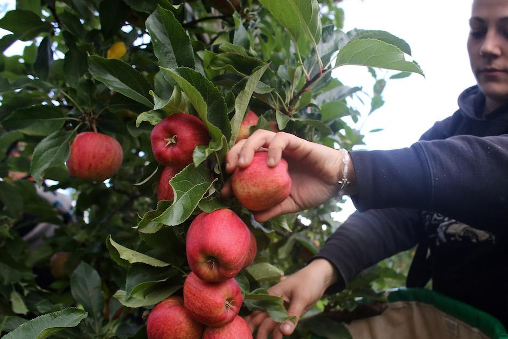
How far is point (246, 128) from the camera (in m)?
0.785
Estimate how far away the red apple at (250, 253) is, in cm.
77.8
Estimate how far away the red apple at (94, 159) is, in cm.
100.7
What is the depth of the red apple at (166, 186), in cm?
73.4
